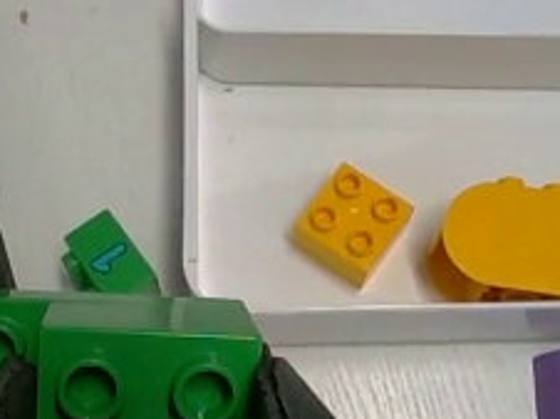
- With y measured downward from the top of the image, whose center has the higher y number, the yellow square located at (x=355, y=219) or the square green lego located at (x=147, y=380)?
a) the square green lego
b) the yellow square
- a
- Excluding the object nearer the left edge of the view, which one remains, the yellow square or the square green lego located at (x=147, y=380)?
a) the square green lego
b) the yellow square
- b
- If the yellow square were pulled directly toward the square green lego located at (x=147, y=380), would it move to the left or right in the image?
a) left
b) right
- a
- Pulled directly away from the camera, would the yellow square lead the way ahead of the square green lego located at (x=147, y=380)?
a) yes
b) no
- a
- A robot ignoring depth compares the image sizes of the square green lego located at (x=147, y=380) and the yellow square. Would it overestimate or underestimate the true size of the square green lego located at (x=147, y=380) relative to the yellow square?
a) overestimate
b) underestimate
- a
